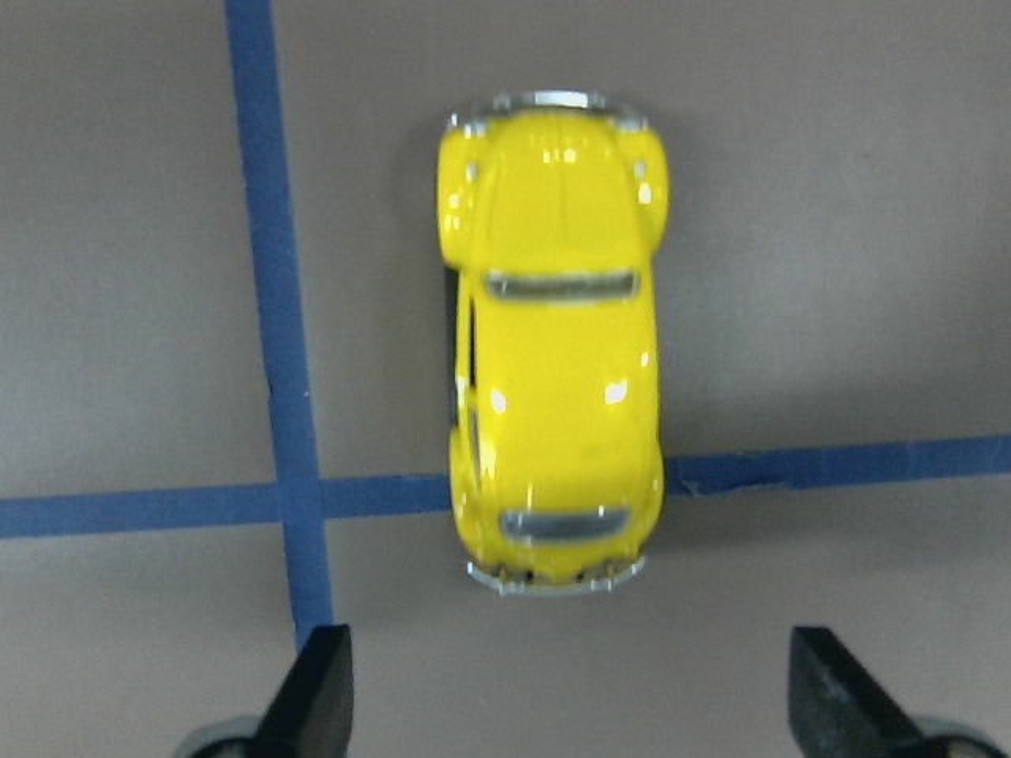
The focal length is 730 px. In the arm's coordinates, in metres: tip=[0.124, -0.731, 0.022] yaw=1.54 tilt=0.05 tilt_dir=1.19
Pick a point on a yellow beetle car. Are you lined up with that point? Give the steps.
Yellow beetle car: at (553, 177)
Going straight down, the gripper lands at: (556, 601)
Error right in the image ≈ -0.003 m
Error up in the image ≈ 0.097 m
Image right, in the arm's axes = (cos(yaw), sin(yaw)) = (cos(1.54), sin(1.54)) = (0.031, 1.000)
Image up, in the arm's axes = (-sin(yaw), cos(yaw)) = (-1.000, 0.031)
Move = error right * image right + error up * image up = -0.003 * (0.031, 1.000) + 0.097 * (-1.000, 0.031) = (-0.097, 0.000) m
Goal = tip + move = (0.124, -0.731) + (-0.097, 0.000) = (0.027, -0.731) m
Distance to move = sqrt((-0.097)^2 + 0.000^2) = 0.097 m
Lined up (within 0.02 m)? 0.097 >= 0.02, so no
